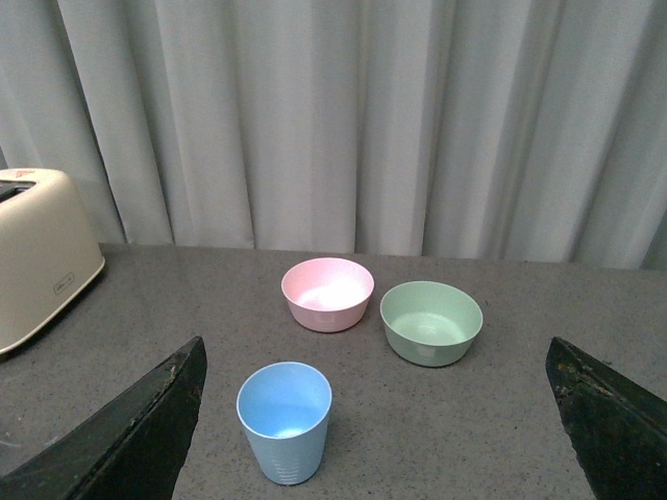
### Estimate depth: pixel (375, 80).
57.3 centimeters

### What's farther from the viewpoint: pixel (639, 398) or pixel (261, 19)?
pixel (261, 19)

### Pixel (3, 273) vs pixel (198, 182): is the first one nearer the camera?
yes

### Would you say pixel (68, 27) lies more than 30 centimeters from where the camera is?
yes

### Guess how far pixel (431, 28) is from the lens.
51.4 centimeters

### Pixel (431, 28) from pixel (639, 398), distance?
54.0 centimeters

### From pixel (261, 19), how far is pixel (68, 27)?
23.9 centimeters

